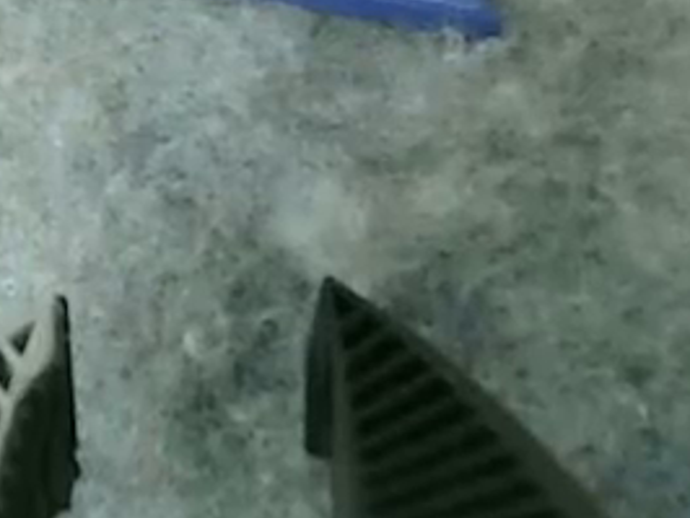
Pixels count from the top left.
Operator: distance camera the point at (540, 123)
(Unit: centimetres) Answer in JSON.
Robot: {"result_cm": 15.7}
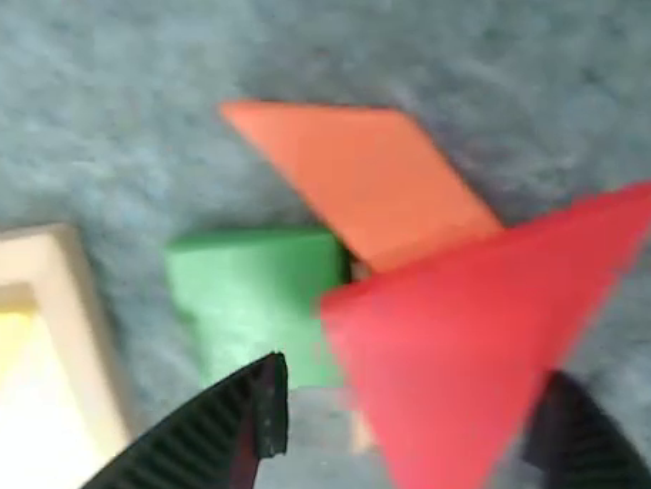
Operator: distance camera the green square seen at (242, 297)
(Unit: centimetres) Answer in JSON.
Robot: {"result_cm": 13.5}
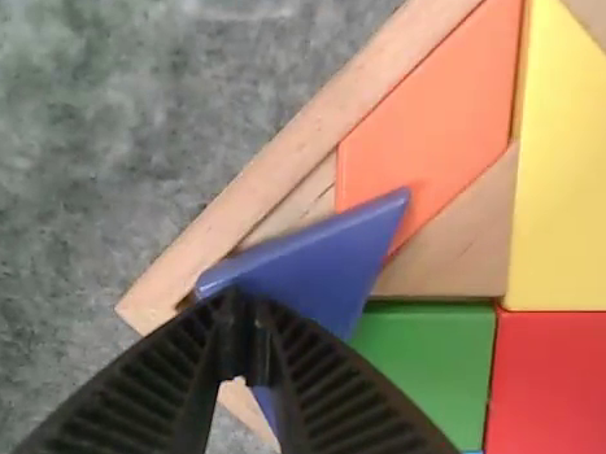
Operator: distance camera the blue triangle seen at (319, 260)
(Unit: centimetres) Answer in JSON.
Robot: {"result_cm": 12.6}
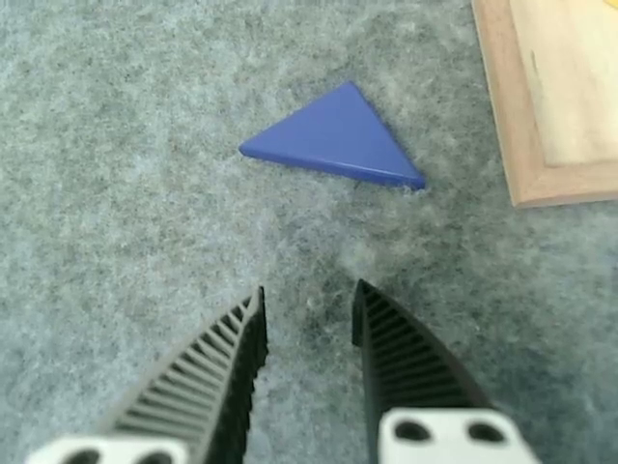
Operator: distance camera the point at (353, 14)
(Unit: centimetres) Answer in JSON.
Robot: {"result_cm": 18.2}
